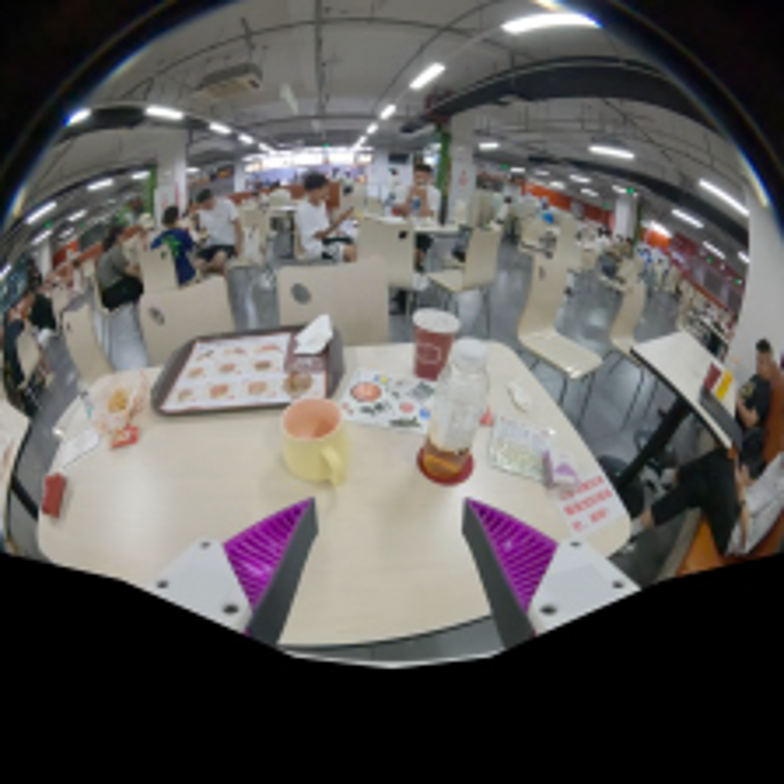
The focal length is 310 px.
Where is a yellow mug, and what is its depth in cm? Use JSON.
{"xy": [320, 446], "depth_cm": 37.5}
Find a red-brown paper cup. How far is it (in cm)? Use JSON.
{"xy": [435, 330], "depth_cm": 54.5}
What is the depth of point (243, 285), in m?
3.179
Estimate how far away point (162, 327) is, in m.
0.767
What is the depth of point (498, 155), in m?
5.672
